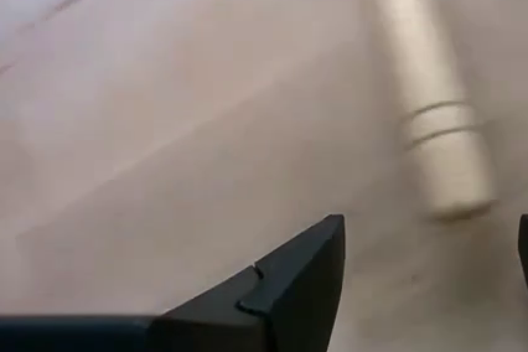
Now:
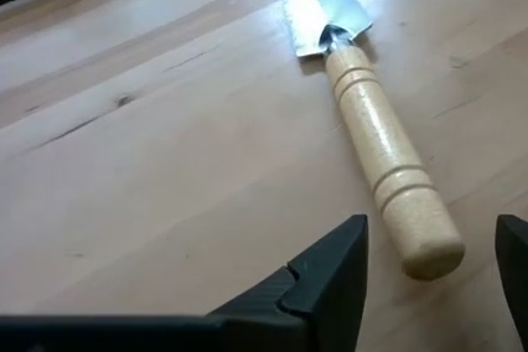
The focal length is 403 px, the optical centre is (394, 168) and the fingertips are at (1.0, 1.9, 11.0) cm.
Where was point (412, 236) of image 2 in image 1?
[439, 189]
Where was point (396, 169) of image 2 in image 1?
[430, 106]
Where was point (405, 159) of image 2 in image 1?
[445, 92]
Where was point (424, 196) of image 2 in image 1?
[458, 145]
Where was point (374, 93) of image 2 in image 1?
out of view
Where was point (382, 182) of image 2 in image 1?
[412, 118]
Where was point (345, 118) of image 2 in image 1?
[379, 14]
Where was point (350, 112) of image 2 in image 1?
[384, 10]
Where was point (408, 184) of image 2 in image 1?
[441, 128]
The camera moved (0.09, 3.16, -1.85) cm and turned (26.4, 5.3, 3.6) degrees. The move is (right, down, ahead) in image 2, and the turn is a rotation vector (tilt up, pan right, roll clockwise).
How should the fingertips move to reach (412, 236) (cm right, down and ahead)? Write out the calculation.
In image 1: (439, 189)
Lens distortion: small
Without the rotation = (439, 189) rotated by (-26.4, -5.3, -3.6) degrees = (412, 392)
Disparity in y = 392 - 236 = 156 px
Pixels from centre = 392 - 168 = 224 px
Depth = (focal length · move down - pixels from centre · move ahead) / disparity = (403 · 3.16 - 224 · (-1.85)) / 156 = (1273.48 - (-414.4)) / 156 = 1687.88 / 156 = 10.8 cm
Right of the camera = (x - centre x) · depth / focal length = (412 - 394) · 10.8 / 403 = 0.5 cm
Down from the camera = (y - centre y) · depth / focal length = (236 - 168) · 10.8 / 403 = 1.8 cm
From the fingertips = (right, down, depth) - fingertips = (0.5, 1.8, 10.8) - (1.0, 1.9, 11.0) = (-0.5, -0.1, -0.2) cm
If I closed now, would that point be between the fingertips? yes
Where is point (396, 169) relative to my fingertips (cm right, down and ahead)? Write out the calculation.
In image 1: (430, 106)
Lens distortion: small
Without the rotation = (430, 106) rotated by (-26.4, -5.3, -3.6) degrees = (395, 295)
Disparity in y = 295 - 169 = 126 px
Pixels from centre = 295 - 168 = 127 px
Depth = (focal length · move down - pixels from centre · move ahead) / disparity = (403 · 3.16 - 127 · (-1.85)) / 126 = (1273.48 - (-234.95)) / 126 = 1508.43 / 126 = 12.0 cm
Right of the camera = (x - centre x) · depth / focal length = (396 - 394) · 12.0 / 403 = 0.1 cm
Down from the camera = (y - centre y) · depth / focal length = (169 - 168) · 12.0 / 403 = 0.0 cm
From the fingertips = (right, down, depth) - fingertips = (0.1, 0.0, 12.0) - (1.0, 1.9, 11.0) = (-0.9, -1.9, 1.0) cm
If I closed now, would that point be between the fingertips? no
